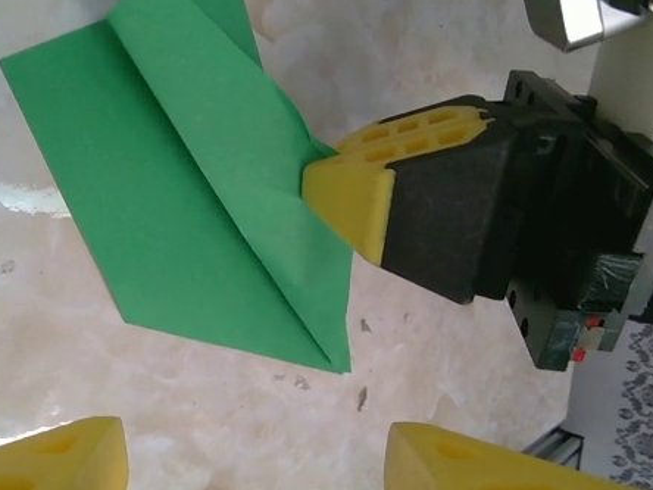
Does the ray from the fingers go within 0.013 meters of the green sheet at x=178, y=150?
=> no
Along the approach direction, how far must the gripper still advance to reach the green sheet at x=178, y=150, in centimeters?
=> 12.3 centimeters
